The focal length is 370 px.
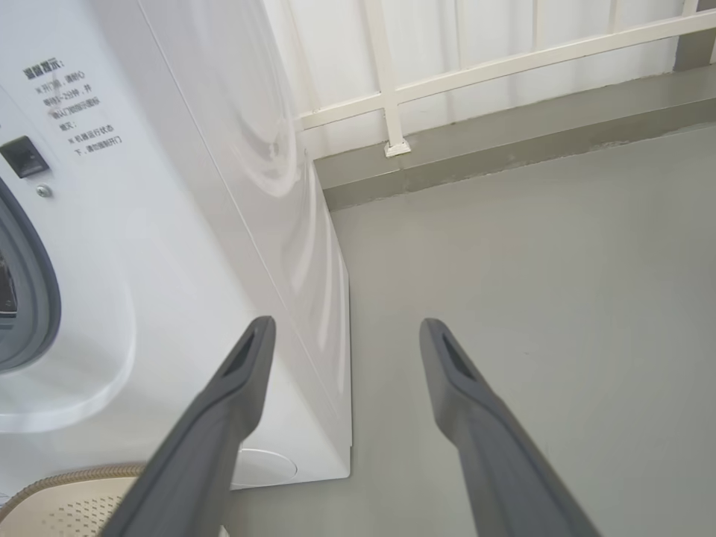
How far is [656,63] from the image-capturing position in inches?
40.40

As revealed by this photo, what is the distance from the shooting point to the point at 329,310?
51.9 cm

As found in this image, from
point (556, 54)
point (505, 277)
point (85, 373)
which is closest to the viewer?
point (85, 373)

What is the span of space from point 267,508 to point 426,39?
41.27 inches

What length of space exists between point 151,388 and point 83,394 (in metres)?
0.095

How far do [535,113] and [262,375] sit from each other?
1.185m

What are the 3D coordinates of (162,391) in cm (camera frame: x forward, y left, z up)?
(32.5, 17.7, -11.3)

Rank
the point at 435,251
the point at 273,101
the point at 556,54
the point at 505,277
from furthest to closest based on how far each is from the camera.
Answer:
1. the point at 556,54
2. the point at 435,251
3. the point at 505,277
4. the point at 273,101

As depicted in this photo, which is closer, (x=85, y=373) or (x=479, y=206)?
(x=85, y=373)

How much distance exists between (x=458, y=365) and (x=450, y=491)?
1.367ft

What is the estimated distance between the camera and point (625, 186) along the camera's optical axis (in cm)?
80.8

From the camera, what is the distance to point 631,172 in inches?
33.19

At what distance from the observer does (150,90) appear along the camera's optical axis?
0.190m

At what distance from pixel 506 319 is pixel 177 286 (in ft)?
1.683

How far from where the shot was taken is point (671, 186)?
0.766 meters

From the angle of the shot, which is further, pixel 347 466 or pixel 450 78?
pixel 450 78

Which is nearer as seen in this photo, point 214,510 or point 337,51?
point 214,510

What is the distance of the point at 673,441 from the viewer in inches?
16.29

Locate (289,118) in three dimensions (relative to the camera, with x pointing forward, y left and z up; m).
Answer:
(0.497, 0.093, 0.203)

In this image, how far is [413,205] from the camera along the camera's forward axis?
973mm

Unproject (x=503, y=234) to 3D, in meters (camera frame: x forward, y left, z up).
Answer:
(0.783, -0.303, 0.070)

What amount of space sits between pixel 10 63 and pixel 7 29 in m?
0.015

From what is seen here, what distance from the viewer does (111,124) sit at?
7.19 inches
